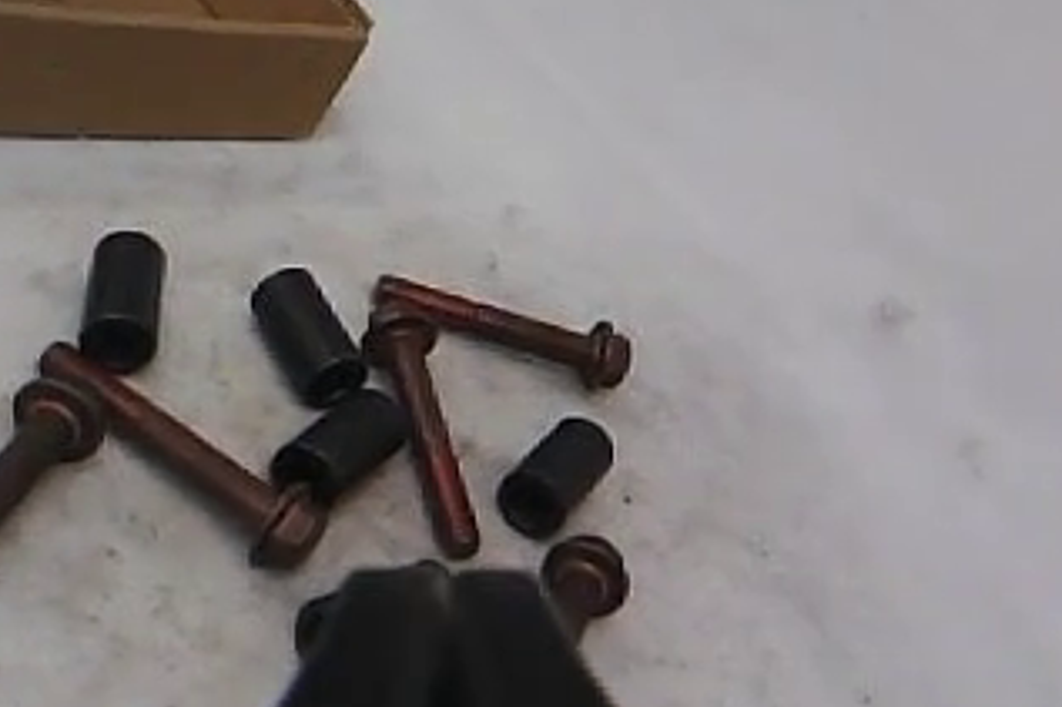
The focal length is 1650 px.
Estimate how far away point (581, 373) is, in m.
0.46
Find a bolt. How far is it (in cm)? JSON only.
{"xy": [584, 577], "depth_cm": 37.2}
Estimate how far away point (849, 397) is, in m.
0.52
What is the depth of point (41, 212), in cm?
41.1
